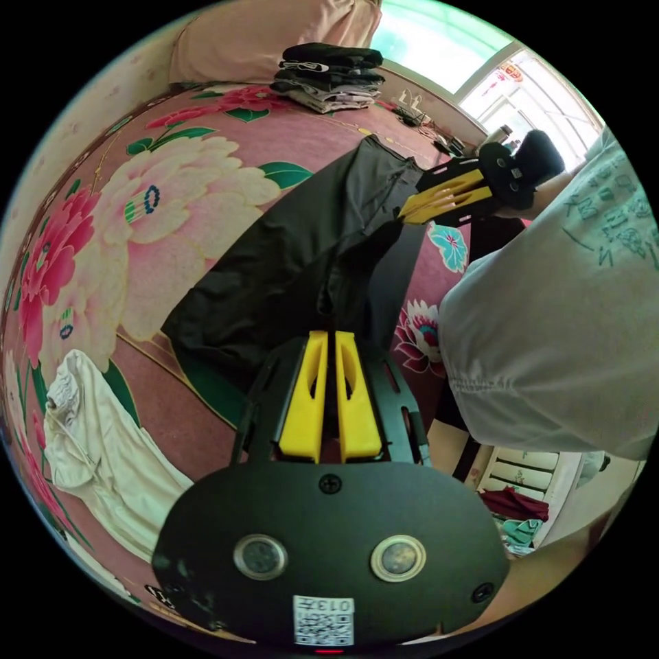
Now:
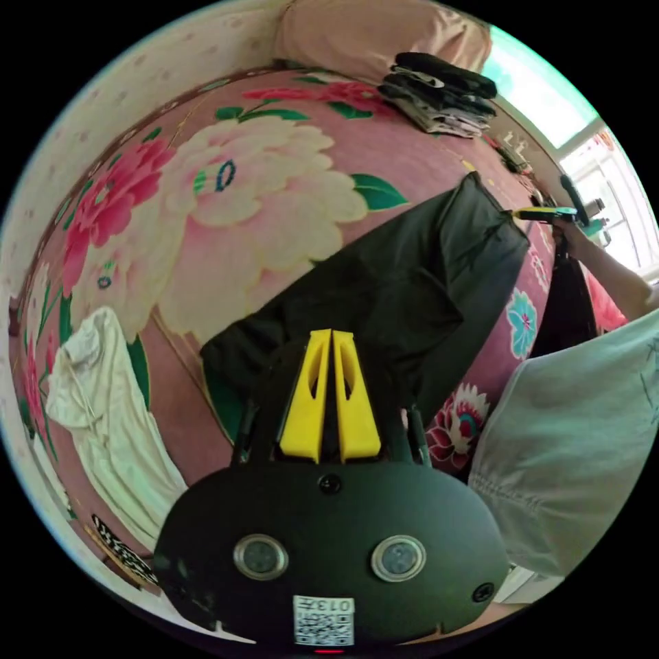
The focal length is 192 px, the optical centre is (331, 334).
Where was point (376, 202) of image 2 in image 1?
[286, 182]
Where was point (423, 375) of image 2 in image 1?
[367, 299]
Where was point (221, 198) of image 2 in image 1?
[153, 217]
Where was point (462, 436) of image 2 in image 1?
[430, 346]
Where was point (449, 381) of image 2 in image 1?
[395, 301]
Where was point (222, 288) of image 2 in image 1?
[174, 286]
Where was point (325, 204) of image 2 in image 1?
[243, 195]
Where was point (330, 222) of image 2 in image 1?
[251, 206]
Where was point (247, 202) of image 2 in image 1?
[177, 213]
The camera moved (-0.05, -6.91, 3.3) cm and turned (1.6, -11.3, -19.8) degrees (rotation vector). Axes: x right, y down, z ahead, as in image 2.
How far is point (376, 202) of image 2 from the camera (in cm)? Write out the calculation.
In image 1: (286, 182)
Lens distortion: too large to triangulate
Depth ~ 28.1 cm
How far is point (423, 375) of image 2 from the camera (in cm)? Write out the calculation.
In image 1: (367, 299)
Lens distortion: too large to triangulate
Depth ~ 23.9 cm
